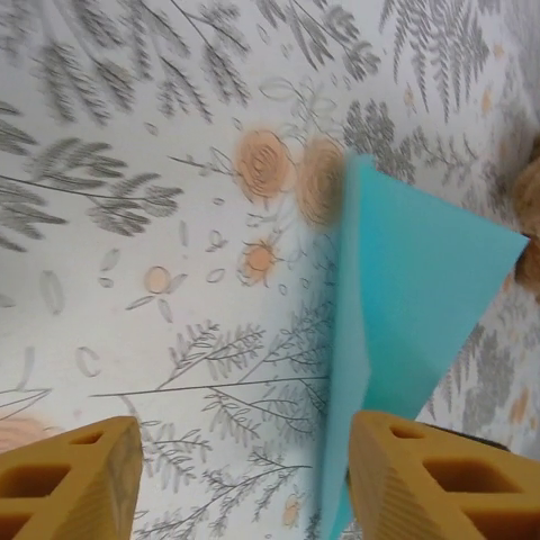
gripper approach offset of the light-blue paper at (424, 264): 10.0 centimetres.
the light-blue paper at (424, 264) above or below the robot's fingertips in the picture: Above.
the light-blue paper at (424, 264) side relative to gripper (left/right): Right.
